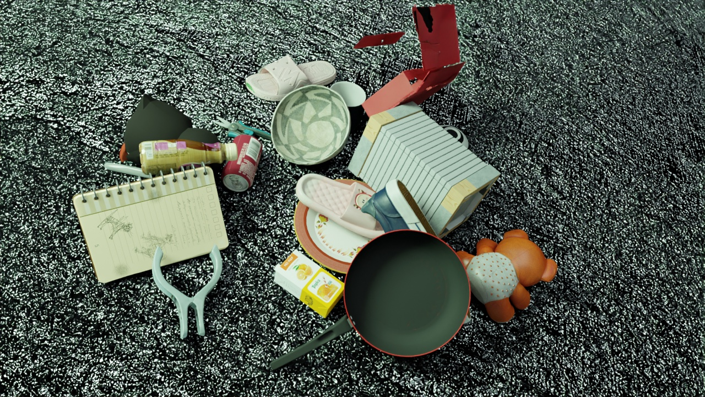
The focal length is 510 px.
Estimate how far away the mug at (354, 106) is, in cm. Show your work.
Edges: (335, 82), (357, 129)
Physical size ≈ 11.9 cm
Size in pixels = √((357 − 335)² + (129 − 82)²) = 52 px
Depth = focal length × physical size / size in pixels = 510 × 11.9 / 52 = 116.7 cm
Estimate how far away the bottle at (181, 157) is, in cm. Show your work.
Edges: (139, 158), (237, 151)
Physical size ≈ 17.5 cm
Size in pixels = √((237 − 139)² + (158 − 151)²) = 98 px
Depth = focal length × physical size / size in pixels = 510 × 17.5 / 98 = 91.1 cm
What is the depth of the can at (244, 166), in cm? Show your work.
Edges: (250, 135), (233, 191)
Physical size ≈ 11.9 cm
Size in pixels = √((250 − 233)² + (191 − 135)²) = 59 px
Depth = focal length × physical size / size in pixels = 510 × 11.9 / 59 = 102.9 cm
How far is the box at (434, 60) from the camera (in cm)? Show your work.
Edges: (354, 47), (457, 29)
Physical size ≈ 22.8 cm
Size in pixels = √((457 − 354)² + (47 − 29)²) = 105 px
Depth = focal length × physical size / size in pixels = 510 × 22.8 / 105 = 110.7 cm
